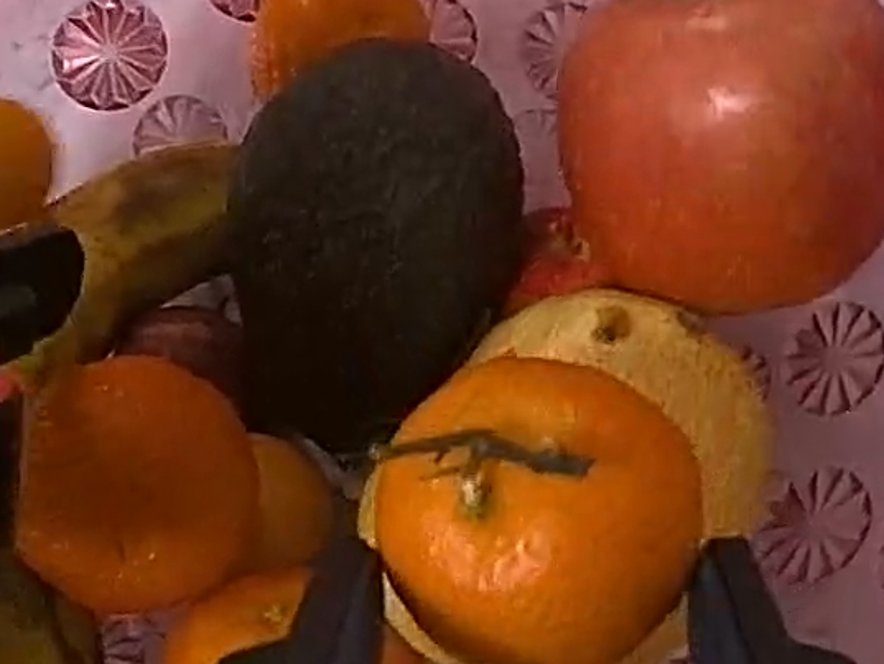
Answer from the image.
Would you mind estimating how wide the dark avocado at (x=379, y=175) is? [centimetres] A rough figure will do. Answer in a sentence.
The dark avocado at (x=379, y=175) is approximately 5cm in width.

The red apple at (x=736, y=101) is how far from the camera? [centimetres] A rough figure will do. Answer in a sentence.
The red apple at (x=736, y=101) is at a depth of 16cm.

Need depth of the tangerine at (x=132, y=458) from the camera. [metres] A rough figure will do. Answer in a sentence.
The depth of the tangerine at (x=132, y=458) is 0.15m.

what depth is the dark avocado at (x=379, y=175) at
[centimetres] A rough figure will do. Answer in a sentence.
The dark avocado at (x=379, y=175) has a depth from the camera of 17cm.

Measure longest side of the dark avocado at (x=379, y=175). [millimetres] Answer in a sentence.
At full length, the dark avocado at (x=379, y=175) measures close to 79mm.

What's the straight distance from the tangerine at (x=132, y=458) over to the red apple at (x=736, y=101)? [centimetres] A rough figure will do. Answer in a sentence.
The straight-line distance between the tangerine at (x=132, y=458) and the red apple at (x=736, y=101) is 11cm.

